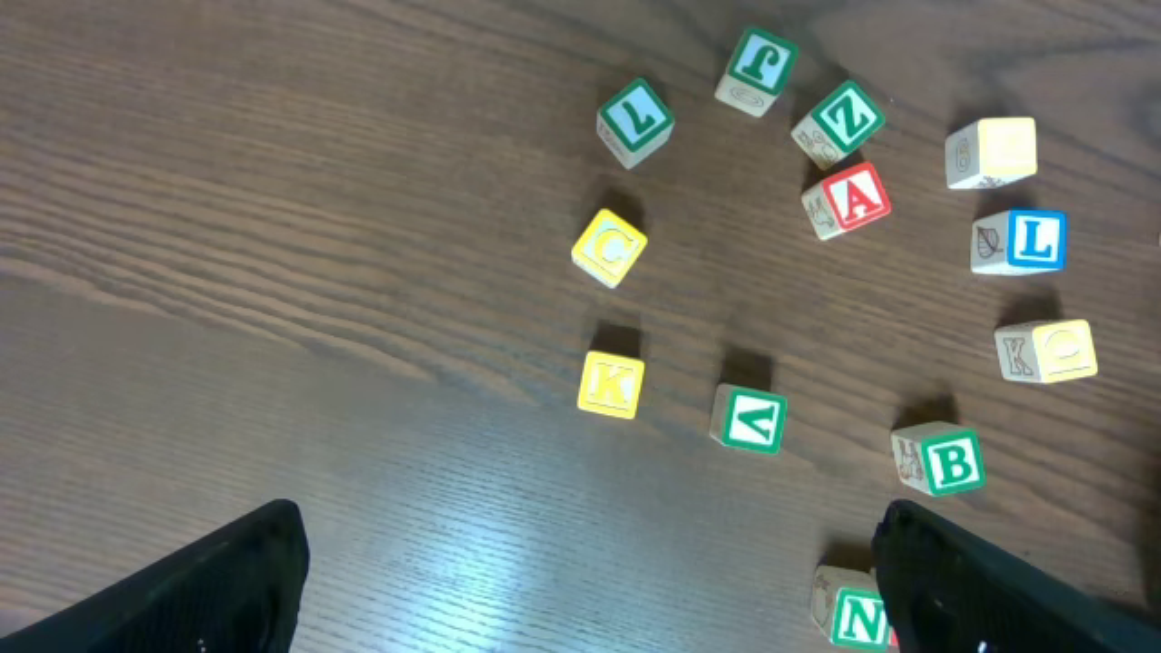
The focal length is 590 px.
**What's the depth of the yellow-faced cube at x=610, y=245 in this frame, in inches?**
12.0 inches

**teleop here, will the yellow-faced cube at x=610, y=245 fit between the pads at 3 inches open?**
Yes

